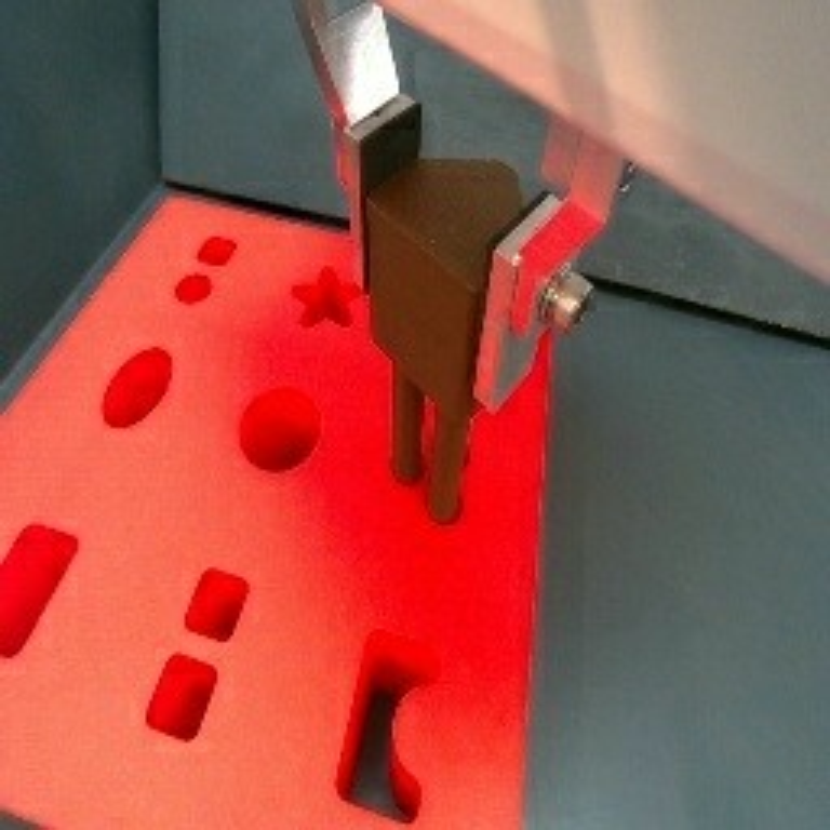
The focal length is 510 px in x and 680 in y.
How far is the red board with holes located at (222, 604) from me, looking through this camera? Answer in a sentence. Relative to the camera, the red board with holes located at (222, 604) sits at a depth of 19.5 cm.
